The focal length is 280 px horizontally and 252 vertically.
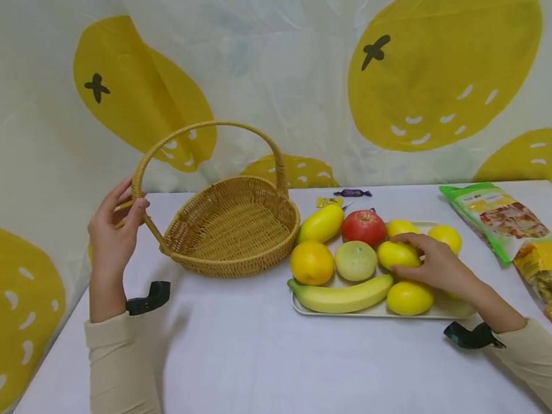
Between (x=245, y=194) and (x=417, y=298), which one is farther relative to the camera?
(x=245, y=194)

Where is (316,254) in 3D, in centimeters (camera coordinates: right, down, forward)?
(6.9, 8.9, 47.1)

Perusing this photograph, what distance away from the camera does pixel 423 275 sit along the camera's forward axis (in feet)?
1.293

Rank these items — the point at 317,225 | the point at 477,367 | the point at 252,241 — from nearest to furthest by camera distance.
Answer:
the point at 477,367, the point at 317,225, the point at 252,241

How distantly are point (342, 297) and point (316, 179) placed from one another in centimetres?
33.2

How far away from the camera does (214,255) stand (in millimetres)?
575

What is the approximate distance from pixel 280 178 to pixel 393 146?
0.270m

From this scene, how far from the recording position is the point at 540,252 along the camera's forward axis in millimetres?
410

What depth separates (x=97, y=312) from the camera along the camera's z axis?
36.8 centimetres

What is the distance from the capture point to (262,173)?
0.670 metres

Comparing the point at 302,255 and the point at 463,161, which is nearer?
the point at 302,255

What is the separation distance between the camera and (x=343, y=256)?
1.516 ft

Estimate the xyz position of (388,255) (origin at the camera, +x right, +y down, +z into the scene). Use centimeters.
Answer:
(19.3, 9.1, 46.4)

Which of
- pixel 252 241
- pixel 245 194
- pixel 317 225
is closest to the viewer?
pixel 317 225

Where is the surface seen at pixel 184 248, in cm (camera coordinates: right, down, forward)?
(-18.8, 9.5, 59.3)

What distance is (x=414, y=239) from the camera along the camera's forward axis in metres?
0.428

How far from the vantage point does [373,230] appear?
1.625 feet

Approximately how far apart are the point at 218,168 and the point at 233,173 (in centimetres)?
3.7

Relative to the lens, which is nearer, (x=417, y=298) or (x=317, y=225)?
(x=417, y=298)

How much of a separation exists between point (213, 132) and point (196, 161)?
0.101 metres

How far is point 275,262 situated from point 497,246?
0.411 metres

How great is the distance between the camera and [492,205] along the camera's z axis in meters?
0.526

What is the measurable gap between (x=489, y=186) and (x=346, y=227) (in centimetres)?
35.3
